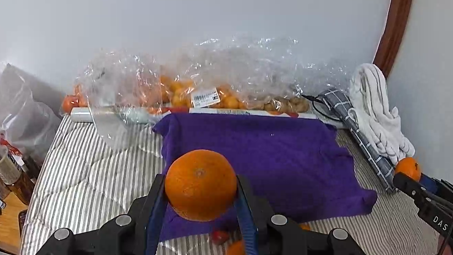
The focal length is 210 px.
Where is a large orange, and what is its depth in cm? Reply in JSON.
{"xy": [200, 180], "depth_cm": 9.9}
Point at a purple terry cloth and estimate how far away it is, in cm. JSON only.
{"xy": [292, 161], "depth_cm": 36.6}
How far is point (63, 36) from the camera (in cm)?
39.1
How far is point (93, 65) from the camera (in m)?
0.379
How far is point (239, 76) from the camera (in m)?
0.453
